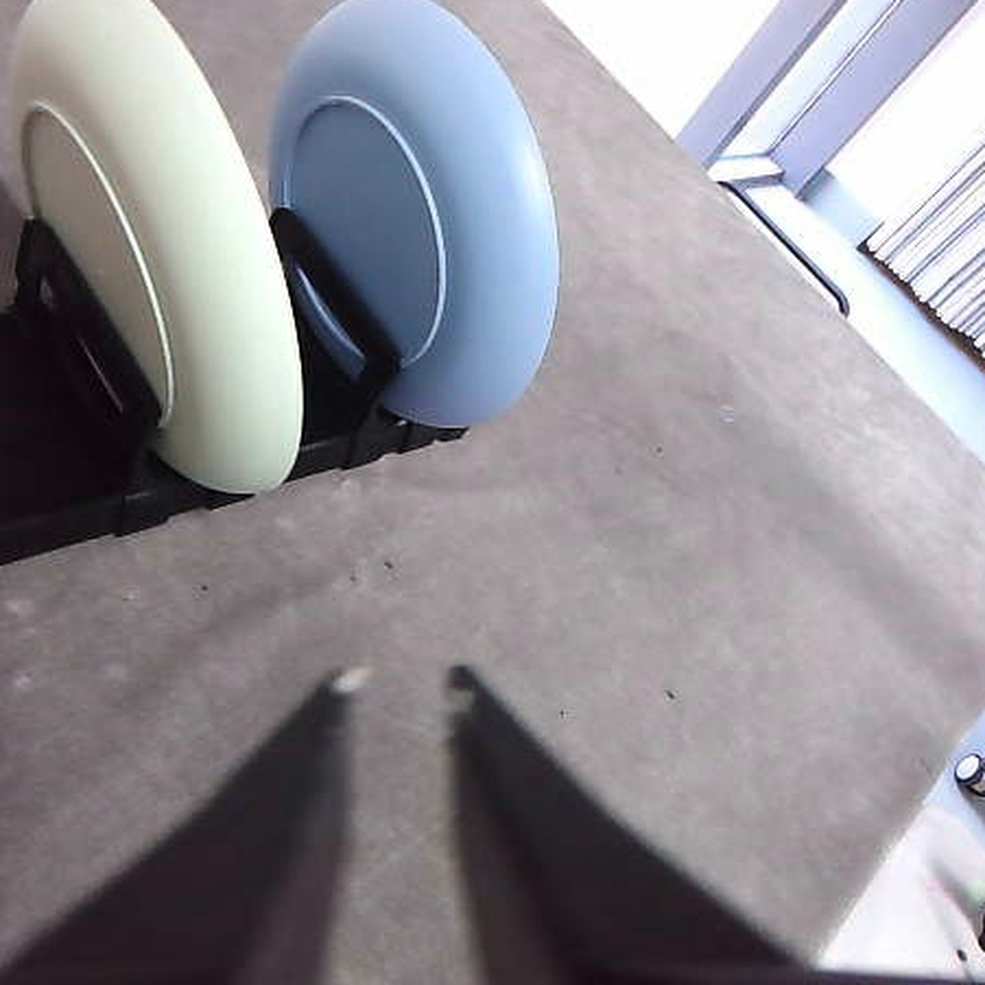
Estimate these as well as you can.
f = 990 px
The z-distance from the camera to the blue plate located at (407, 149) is 0.397 metres.
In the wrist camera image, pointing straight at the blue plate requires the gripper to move up.
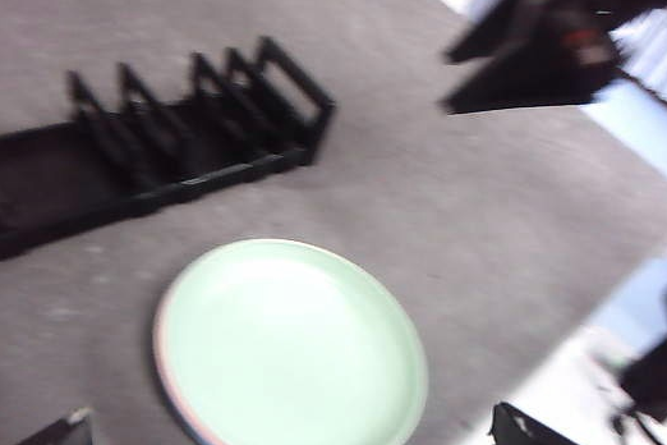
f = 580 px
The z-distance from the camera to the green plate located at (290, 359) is 0.470 metres.
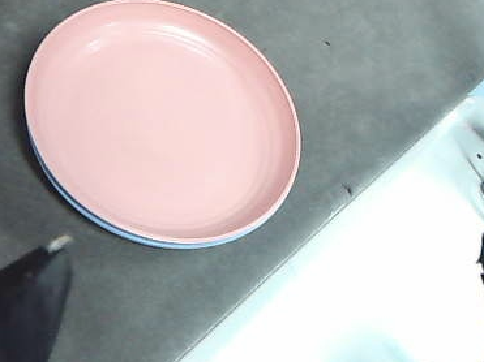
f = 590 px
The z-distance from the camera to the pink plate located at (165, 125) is 0.449 metres.
